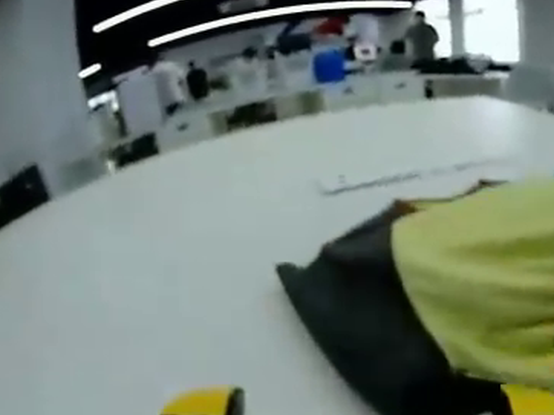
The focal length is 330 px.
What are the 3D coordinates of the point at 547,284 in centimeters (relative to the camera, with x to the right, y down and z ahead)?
(12.8, 3.4, 11.3)

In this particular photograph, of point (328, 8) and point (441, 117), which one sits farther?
point (328, 8)

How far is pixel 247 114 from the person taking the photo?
15.403 feet

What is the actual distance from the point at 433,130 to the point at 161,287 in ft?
1.800

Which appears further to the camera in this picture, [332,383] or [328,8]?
[328,8]

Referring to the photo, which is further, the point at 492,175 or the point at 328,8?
the point at 328,8

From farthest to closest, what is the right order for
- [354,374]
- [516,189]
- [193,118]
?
1. [193,118]
2. [516,189]
3. [354,374]

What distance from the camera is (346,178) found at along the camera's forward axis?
0.410 meters

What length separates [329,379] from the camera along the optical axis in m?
0.156

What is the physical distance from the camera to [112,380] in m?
0.191

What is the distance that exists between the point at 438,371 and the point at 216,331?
0.150 metres

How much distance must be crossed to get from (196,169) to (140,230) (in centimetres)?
24.3

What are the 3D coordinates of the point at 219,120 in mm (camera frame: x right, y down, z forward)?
(-452, -652, 2373)

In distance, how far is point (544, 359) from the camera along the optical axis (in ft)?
0.337

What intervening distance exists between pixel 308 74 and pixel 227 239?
2.187 m

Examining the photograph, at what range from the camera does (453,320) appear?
0.134 metres

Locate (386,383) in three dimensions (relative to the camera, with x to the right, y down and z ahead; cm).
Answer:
(4.6, 7.8, 12.3)

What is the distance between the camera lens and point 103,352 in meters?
0.219

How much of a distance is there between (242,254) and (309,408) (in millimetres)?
172

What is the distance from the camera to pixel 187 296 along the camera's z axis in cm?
26.0

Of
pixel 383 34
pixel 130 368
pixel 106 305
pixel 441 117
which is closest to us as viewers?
pixel 130 368

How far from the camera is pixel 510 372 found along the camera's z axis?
104 mm

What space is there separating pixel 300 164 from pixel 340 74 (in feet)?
6.631
